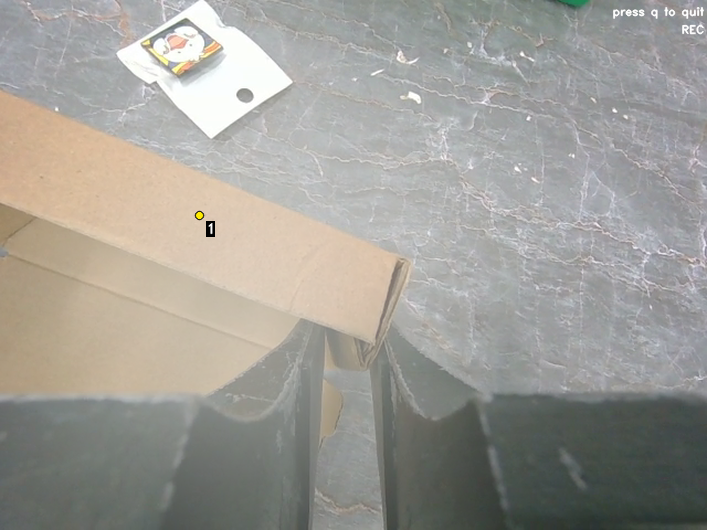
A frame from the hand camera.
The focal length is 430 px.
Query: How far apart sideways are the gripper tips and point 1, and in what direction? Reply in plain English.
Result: For the fingers to line up with point 1, the hand should shift 33 millimeters left.
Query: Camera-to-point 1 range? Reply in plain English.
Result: The distance between the lens and point 1 is 99 millimeters.
